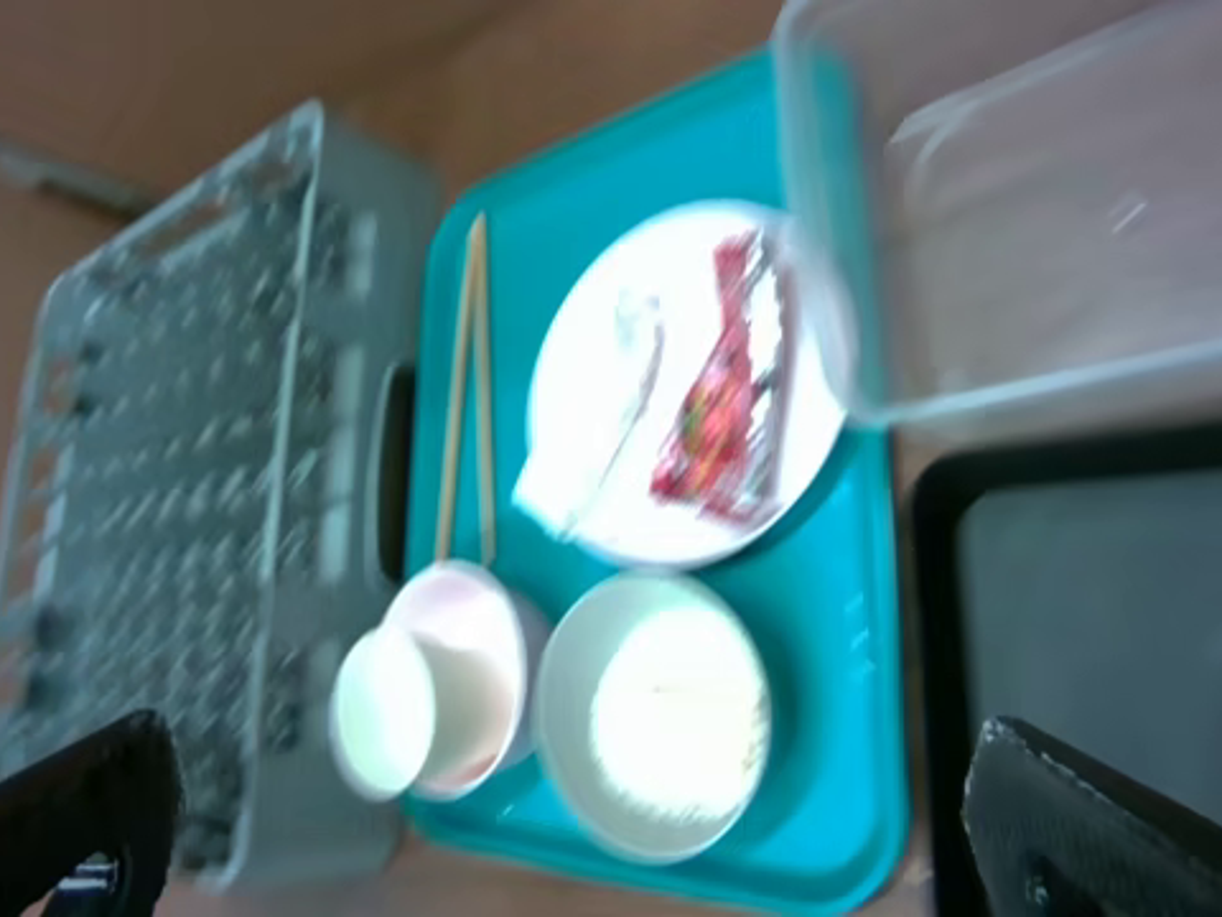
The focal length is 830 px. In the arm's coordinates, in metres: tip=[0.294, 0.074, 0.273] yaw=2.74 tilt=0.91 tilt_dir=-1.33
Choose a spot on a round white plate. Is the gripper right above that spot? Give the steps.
Round white plate: at (637, 531)
Going straight down, the gripper lands at: (1029, 698)
Offset right in the picture ≈ -0.169 m
Offset up in the picture ≈ 0.079 m
Picture right, in the arm's axes = (cos(yaw), sin(yaw)) = (cos(2.74), sin(2.74)) = (-0.920, 0.391)
Picture up, in the arm's axes = (-sin(yaw), cos(yaw)) = (-0.391, -0.920)
Move = offset right · picture right + offset up · picture up = -0.169 · (-0.920, 0.391) + 0.079 · (-0.391, -0.920) = (0.125, -0.139) m
Goal = tip + move = (0.294, 0.074) + (0.125, -0.139) = (0.419, -0.065) m
Length of the move = √(0.125² + (-0.139)²) = 0.187 m
Lined up (within 0.02 m)? 0.187 ≥ 0.02, so no
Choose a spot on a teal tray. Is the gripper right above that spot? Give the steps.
Teal tray: at (808, 857)
Going straight down, the gripper lands at: (1029, 698)
Offset right in the picture ≈ -0.092 m
Offset up in the picture ≈ -0.066 m
Picture right, in the arm's axes = (cos(yaw), sin(yaw)) = (cos(2.74), sin(2.74)) = (-0.920, 0.391)
Picture up, in the arm's axes = (-sin(yaw), cos(yaw)) = (-0.391, -0.920)
Move = offset right · picture right + offset up · picture up = -0.092 · (-0.920, 0.391) + (-0.066) · (-0.391, -0.920) = (0.110, 0.025) m
Goal = tip + move = (0.294, 0.074) + (0.110, 0.025) = (0.404, 0.099) m
Length of the move = √(0.110² + 0.025²) = 0.113 m
Lined up (within 0.02 m)? 0.113 ≥ 0.02, so no
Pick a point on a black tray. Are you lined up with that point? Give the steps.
Black tray: at (1179, 467)
Going straight down, the gripper lands at: (1029, 698)
Offset right in the picture ≈ 0.059 m
Offset up in the picture ≈ 0.081 m
Picture right, in the arm's axes = (cos(yaw), sin(yaw)) = (cos(2.74), sin(2.74)) = (-0.920, 0.391)
Picture up, in the arm's axes = (-sin(yaw), cos(yaw)) = (-0.391, -0.920)
Move = offset right · picture right + offset up · picture up = 0.059 · (-0.920, 0.391) + 0.081 · (-0.391, -0.920) = (-0.086, -0.051) m
Goal = tip + move = (0.294, 0.074) + (-0.086, -0.051) = (0.208, 0.023) m
Length of the move = √((-0.086)² + (-0.051)²) = 0.100 m
Lined up (within 0.02 m)? 0.100 ≥ 0.02, so no
